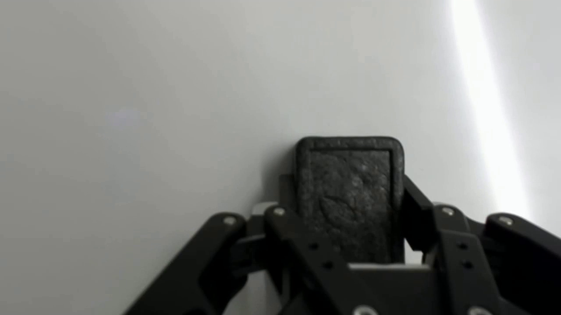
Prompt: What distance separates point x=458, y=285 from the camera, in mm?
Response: That's 77 mm.

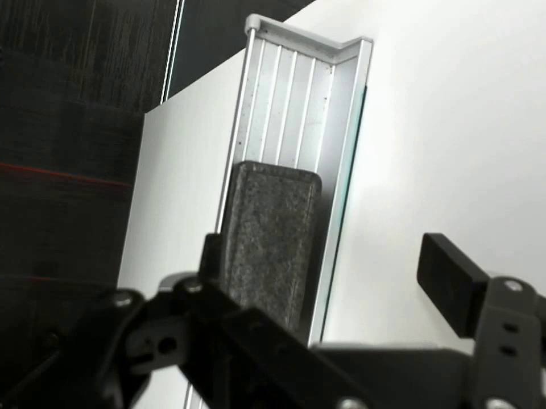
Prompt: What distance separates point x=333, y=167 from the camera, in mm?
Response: That's 263 mm.

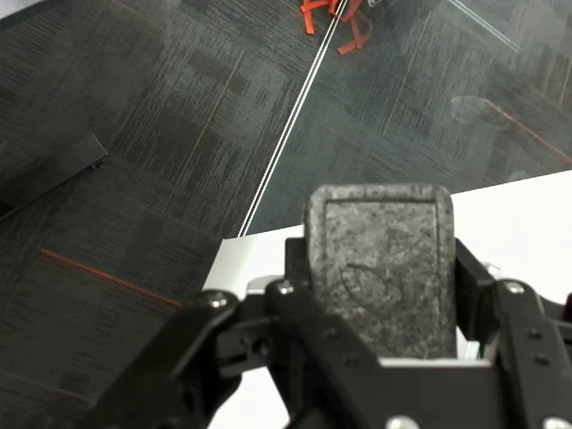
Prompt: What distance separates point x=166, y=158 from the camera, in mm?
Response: That's 1315 mm.

